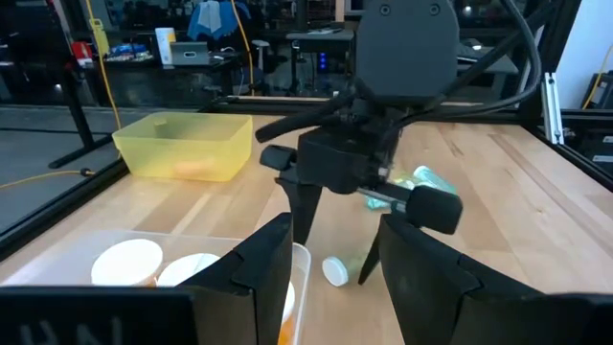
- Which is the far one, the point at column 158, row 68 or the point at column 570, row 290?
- the point at column 158, row 68
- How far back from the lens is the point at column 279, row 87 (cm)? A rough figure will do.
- 349 centimetres
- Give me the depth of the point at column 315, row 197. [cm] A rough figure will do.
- 32 centimetres
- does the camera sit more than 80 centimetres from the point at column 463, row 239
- no
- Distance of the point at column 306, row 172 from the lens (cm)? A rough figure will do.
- 24 centimetres
